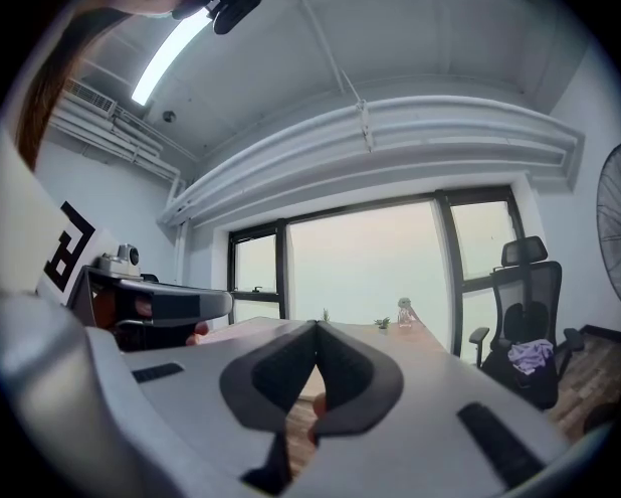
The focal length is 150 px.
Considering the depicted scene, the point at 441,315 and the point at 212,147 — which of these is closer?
the point at 441,315

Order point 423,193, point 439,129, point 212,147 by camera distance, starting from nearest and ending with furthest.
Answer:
point 439,129
point 423,193
point 212,147

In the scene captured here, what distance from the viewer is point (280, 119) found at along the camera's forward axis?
158.4cm

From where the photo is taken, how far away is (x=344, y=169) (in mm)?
1240

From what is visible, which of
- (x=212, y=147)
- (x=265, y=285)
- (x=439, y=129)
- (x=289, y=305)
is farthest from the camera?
(x=212, y=147)

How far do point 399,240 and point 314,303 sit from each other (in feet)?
3.477

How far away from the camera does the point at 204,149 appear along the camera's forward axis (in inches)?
82.77

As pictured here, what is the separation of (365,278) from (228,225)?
1.769 metres

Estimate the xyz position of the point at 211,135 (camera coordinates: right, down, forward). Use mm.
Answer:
(-1623, -1819, 1860)

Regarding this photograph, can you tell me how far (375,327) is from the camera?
2.858 feet

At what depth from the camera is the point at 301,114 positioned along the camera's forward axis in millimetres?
1454

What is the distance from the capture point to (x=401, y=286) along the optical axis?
1.216 meters

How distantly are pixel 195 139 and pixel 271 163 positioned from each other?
2.074m

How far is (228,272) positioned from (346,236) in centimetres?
168.5

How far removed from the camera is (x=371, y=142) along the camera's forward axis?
885mm

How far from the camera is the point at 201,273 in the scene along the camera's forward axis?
1.902 m

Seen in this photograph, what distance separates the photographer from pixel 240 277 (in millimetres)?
2010

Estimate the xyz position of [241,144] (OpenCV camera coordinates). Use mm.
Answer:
(-1002, -1489, 1814)

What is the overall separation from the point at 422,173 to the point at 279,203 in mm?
1317

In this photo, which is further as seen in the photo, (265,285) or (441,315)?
(265,285)

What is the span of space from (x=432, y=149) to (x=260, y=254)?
6.971ft

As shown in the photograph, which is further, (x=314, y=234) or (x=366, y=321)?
(x=314, y=234)

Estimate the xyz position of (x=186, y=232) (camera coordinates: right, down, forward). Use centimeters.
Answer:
(-197.3, -24.7, 203.3)
